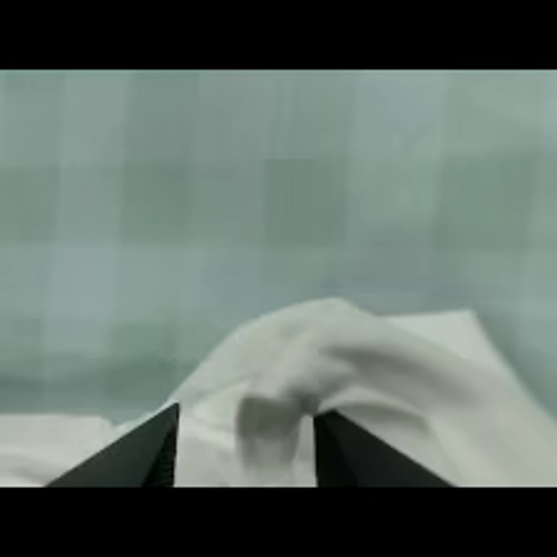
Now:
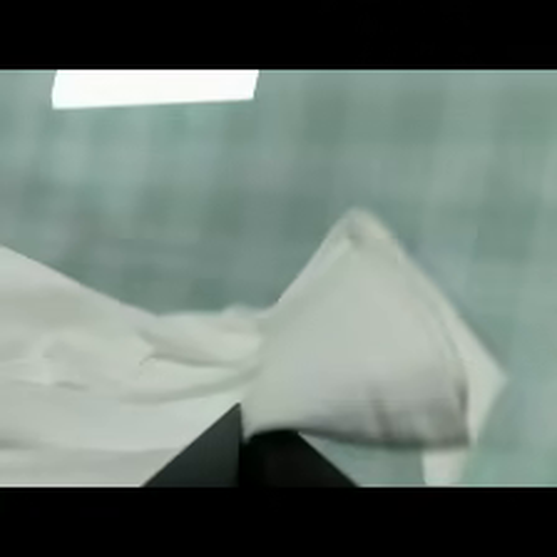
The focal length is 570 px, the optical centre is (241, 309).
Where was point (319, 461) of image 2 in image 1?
on the gripper
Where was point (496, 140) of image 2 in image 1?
out of view
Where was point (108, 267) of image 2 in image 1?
out of view
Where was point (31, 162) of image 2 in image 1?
out of view
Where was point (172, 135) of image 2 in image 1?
out of view
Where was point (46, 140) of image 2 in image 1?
out of view
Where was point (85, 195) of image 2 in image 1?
out of view
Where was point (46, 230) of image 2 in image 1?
out of view
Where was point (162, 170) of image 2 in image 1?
out of view
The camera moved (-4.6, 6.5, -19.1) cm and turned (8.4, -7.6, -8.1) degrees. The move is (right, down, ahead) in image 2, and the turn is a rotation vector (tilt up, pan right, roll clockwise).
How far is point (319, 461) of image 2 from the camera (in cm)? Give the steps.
Match in image 1: it moves with the camera, so can't triangulate
Depth ≈ 14.5 cm
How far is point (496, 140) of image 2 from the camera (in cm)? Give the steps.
Match in image 1: out of view, so can't triangulate
Depth ≈ 42.2 cm
